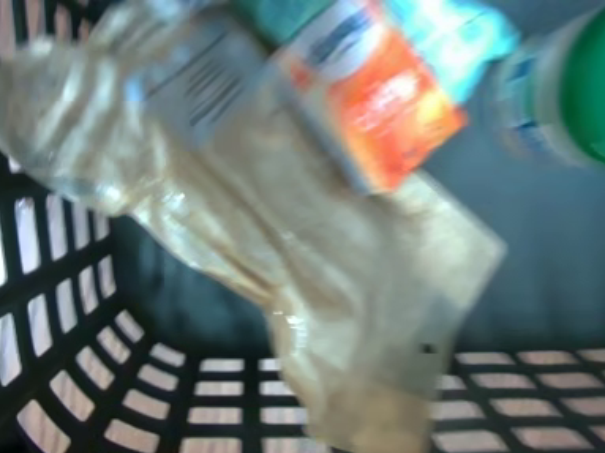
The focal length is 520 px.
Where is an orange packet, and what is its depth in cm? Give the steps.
Location: (373, 95)
Endpoints: (324, 126), (415, 55)
Size in pixels = √((415 − 324)² + (126 − 55)²) = 115 px
Real size ≈ 4.6 cm
Depth = focal length × real size / size in pixels = 520 × 4.6 / 115 = 20.8 cm
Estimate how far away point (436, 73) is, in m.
0.240
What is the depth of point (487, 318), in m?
0.298
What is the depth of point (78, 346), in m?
0.225
